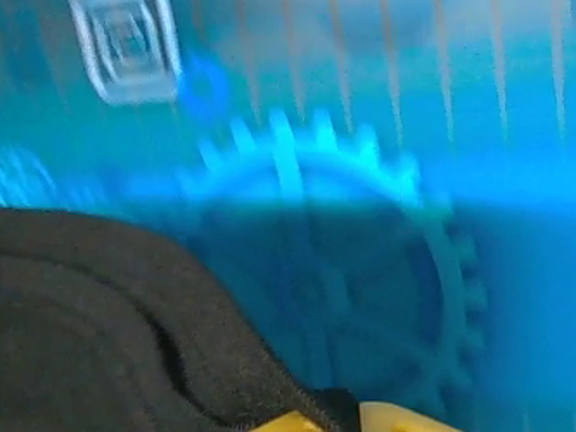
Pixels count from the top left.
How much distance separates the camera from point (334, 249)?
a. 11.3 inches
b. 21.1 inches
b. 21.1 inches
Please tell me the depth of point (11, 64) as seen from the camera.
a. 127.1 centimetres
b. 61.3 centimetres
b. 61.3 centimetres
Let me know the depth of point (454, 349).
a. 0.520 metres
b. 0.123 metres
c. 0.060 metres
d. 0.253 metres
a. 0.520 metres
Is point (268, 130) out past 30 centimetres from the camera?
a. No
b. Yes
b. Yes
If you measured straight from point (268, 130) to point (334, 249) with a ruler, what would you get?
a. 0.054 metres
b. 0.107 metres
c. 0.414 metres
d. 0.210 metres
b. 0.107 metres
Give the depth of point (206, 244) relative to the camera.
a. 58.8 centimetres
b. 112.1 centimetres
a. 58.8 centimetres
